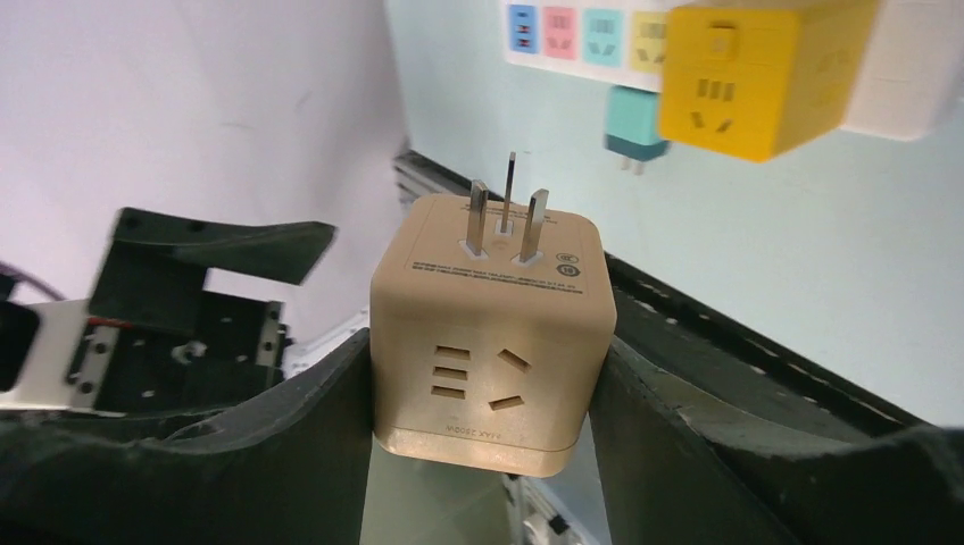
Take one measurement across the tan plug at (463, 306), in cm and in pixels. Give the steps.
Physical size ≈ 5.3 cm
Endpoints: (371, 291), (612, 330)
Size in the image = √((612 - 371)² + (330 - 291)²) = 244 px
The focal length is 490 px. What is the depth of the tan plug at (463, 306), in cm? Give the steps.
Depth = focal length × physical size / size in the image = 490 × 5.3 / 244 = 10.6 cm
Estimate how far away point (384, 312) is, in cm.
10.8
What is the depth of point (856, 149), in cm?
25.0
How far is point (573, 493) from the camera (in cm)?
72.0
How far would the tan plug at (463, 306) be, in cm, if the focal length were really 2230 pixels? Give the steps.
Depth = focal length × physical size / size in the image = 2230 × 5.3 / 244 = 48.4 cm
